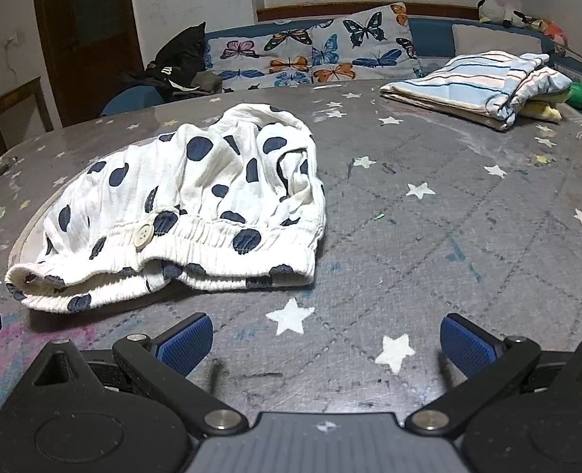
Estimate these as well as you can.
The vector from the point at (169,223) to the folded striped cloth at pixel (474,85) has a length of 0.38 m.
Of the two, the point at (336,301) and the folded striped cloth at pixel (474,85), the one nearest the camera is the point at (336,301).
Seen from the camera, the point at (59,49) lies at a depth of 1.69 m.
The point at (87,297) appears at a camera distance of 0.19 m.
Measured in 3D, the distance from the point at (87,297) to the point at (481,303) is 0.23 m.
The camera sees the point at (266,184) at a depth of 0.25 m.
